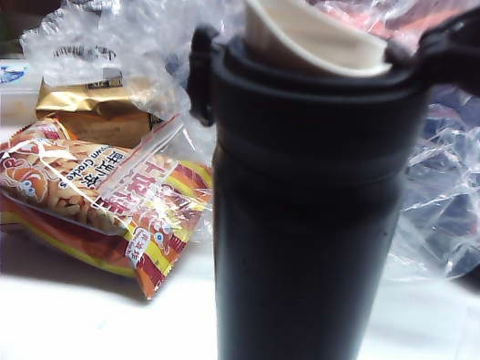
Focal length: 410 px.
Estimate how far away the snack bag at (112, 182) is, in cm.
30.8
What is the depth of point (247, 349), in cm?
15.3
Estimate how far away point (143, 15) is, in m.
0.380
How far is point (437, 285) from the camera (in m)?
0.330
